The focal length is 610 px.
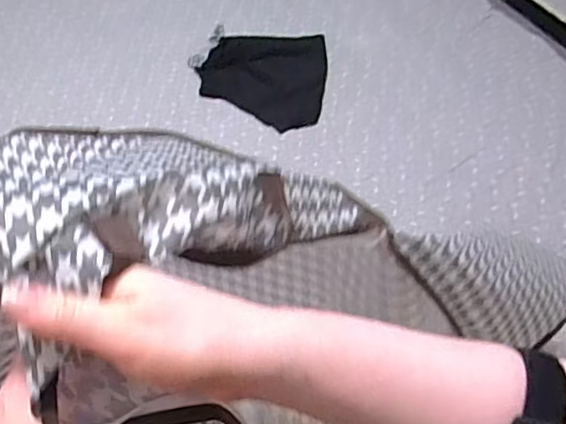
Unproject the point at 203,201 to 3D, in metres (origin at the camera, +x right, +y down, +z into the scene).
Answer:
(-0.044, -0.006, 0.332)

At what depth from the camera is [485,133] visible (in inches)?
50.25

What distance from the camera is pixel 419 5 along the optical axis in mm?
1514

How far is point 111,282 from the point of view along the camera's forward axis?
28.0 centimetres

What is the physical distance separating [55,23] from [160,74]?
32.9 cm

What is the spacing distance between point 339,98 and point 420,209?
0.325 m

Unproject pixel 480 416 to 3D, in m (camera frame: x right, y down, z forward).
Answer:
(0.087, 0.091, 0.276)

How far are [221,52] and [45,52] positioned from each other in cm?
43.1

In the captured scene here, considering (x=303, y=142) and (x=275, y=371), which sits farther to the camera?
(x=303, y=142)

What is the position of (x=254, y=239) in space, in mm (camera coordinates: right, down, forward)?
(-18, 17, 390)

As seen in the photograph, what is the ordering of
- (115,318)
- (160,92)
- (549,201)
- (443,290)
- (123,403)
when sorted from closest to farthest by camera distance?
1. (115,318)
2. (123,403)
3. (443,290)
4. (549,201)
5. (160,92)

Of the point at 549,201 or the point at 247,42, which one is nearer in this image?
the point at 549,201

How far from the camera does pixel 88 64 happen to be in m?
1.414

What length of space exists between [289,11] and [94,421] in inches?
52.83

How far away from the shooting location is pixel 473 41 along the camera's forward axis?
1.430 meters

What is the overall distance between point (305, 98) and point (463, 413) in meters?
1.095

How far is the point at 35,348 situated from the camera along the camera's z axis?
0.279 meters

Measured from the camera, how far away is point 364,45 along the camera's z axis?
4.686 ft

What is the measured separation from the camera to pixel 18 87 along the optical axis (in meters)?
1.371

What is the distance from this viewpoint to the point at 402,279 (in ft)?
1.705

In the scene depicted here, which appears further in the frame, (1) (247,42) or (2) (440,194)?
(1) (247,42)

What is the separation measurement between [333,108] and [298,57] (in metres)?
0.140

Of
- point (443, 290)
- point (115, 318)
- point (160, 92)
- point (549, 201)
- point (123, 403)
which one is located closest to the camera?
point (115, 318)
